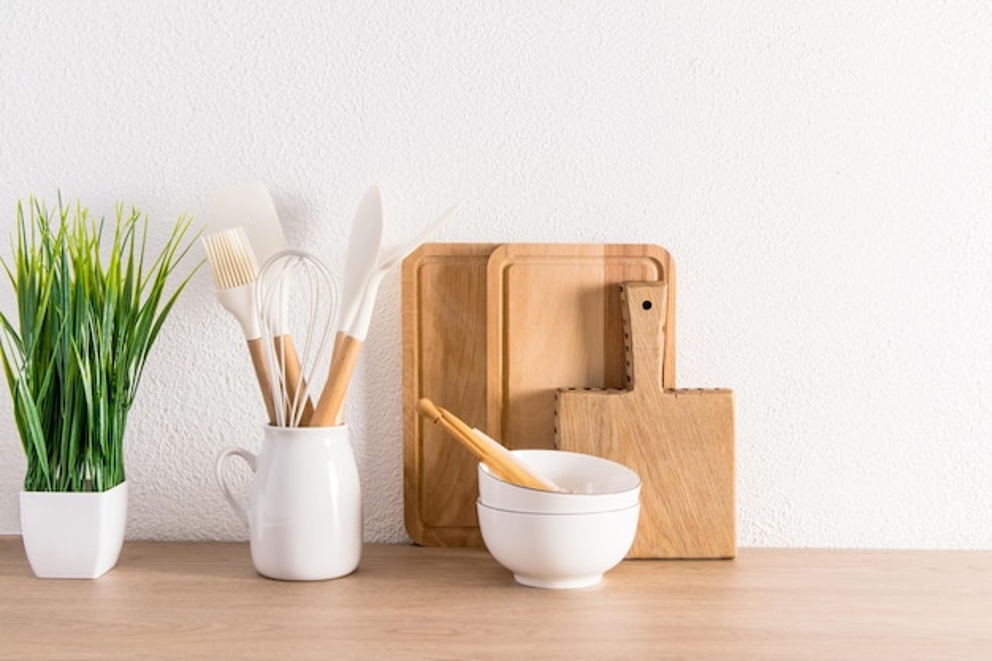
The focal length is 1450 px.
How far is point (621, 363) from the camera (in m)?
1.385
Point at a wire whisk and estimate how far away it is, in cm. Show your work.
Location: (295, 330)
Endpoints: (295, 425), (297, 251)
Apparent span = sqrt((297 - 295)^2 + (425 - 251)^2) = 174 px
Actual span ≈ 16.2 cm
Depth = focal length * actual span / apparent span = 1450 * 16.2 / 174 = 135.0 cm
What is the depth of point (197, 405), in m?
1.412
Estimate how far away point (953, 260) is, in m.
1.390
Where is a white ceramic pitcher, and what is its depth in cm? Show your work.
Location: (301, 503)
Endpoints: (289, 428), (312, 579)
Apparent span = sqrt((312 - 289)^2 + (579 - 428)^2) = 153 px
Actual span ≈ 13.4 cm
Depth = focal length * actual span / apparent span = 1450 * 13.4 / 153 = 127.0 cm
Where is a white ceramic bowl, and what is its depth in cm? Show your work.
Location: (568, 476)
Endpoints: (479, 485), (639, 484)
Apparent span = sqrt((639 - 479)^2 + (485 - 484)^2) = 160 px
Actual span ≈ 14.5 cm
Depth = focal length * actual span / apparent span = 1450 * 14.5 / 160 = 131.4 cm
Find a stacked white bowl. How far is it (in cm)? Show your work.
Location: (560, 519)
Endpoints: (482, 530), (639, 508)
Apparent span = sqrt((639 - 482)^2 + (530 - 508)^2) = 159 px
Actual span ≈ 13.5 cm
Depth = focal length * actual span / apparent span = 1450 * 13.5 / 159 = 123.1 cm
